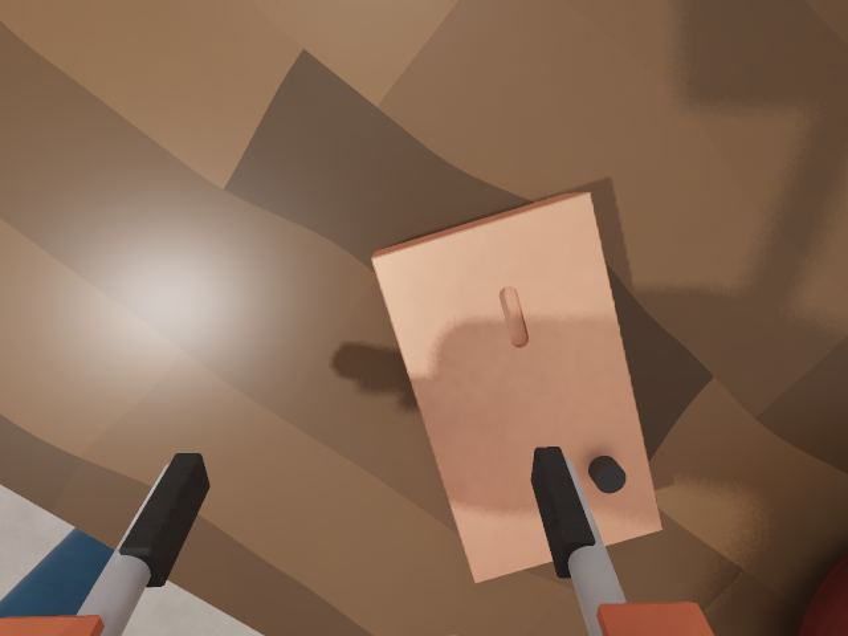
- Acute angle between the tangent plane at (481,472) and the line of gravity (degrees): 90
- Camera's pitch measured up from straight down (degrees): 13
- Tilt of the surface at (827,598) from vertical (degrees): 32
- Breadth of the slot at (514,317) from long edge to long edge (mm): 6
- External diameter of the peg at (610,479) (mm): 11
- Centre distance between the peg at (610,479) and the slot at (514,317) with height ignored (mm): 65
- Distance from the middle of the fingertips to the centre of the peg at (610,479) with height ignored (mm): 83
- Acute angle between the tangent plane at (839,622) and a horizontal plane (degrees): 78
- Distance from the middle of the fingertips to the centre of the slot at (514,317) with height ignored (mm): 55
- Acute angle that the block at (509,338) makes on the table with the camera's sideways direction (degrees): 73
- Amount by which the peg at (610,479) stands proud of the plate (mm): 7
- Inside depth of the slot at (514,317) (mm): 4
